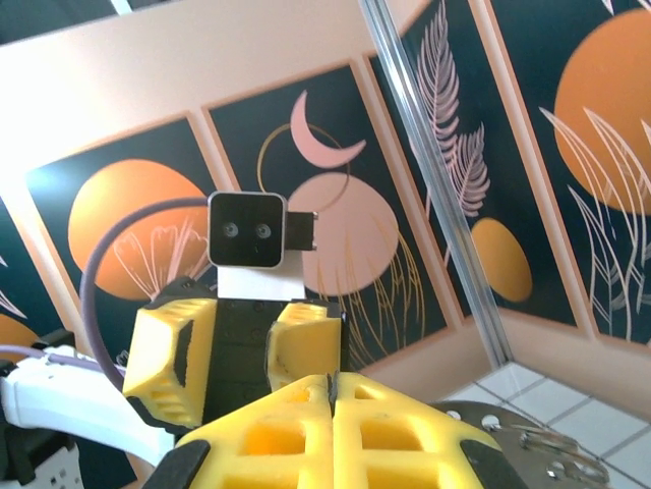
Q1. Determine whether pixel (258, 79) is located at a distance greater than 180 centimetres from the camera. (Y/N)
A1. N

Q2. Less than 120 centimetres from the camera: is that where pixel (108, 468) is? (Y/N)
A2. Y

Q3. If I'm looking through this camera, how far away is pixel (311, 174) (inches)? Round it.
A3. 33

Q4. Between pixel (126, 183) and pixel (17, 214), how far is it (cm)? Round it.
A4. 19

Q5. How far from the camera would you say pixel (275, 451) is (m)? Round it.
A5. 0.07

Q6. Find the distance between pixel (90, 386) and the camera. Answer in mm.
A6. 338

